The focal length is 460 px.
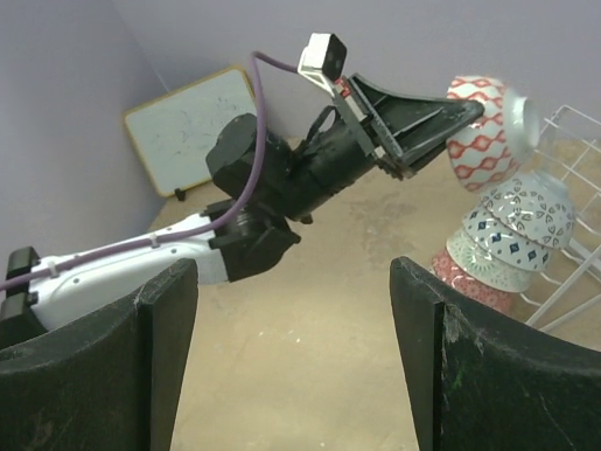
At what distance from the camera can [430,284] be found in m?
0.116

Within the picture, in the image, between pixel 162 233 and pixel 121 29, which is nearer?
pixel 162 233

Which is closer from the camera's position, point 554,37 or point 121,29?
point 554,37

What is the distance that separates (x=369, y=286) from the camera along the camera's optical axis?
75.9 centimetres

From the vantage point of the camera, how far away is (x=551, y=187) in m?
0.515

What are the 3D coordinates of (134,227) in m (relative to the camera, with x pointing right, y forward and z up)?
(-0.390, 1.073, -0.004)

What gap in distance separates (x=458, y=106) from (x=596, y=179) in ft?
1.571

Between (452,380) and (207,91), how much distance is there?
99.2 cm

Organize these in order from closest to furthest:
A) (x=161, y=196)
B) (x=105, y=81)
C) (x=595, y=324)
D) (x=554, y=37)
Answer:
1. (x=595, y=324)
2. (x=554, y=37)
3. (x=105, y=81)
4. (x=161, y=196)

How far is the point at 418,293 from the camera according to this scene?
0.118 m

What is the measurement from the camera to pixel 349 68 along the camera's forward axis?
2.866 ft

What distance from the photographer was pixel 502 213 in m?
0.526

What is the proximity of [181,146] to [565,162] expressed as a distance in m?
0.774

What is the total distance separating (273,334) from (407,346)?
2.166ft

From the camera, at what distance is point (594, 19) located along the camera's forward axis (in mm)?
645

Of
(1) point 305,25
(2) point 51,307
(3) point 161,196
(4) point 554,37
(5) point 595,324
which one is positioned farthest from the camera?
(3) point 161,196

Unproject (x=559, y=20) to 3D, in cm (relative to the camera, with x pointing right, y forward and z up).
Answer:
(38.1, 66.4, 30.1)

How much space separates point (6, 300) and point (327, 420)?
0.441m

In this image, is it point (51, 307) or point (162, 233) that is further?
point (162, 233)

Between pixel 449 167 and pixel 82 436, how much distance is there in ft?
2.807

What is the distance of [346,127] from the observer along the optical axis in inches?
16.55

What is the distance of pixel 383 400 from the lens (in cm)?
63.9

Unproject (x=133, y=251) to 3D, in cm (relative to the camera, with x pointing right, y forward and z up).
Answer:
(-16.0, 43.8, -2.5)
